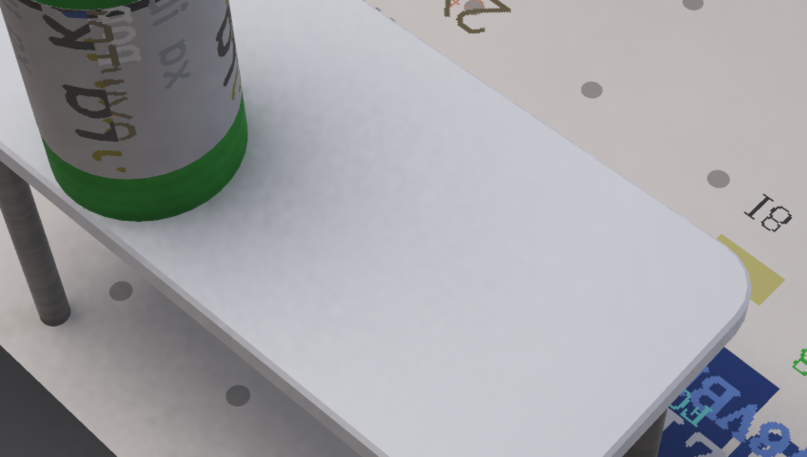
farther item, the spot at 83,347 vs the spot at 661,327 = The spot at 83,347
camera depth of the spot at 269,134 = 0.374 meters
the spot at 321,193 z distance from camera = 0.365 meters
the spot at 206,209 z distance from camera = 0.363 meters
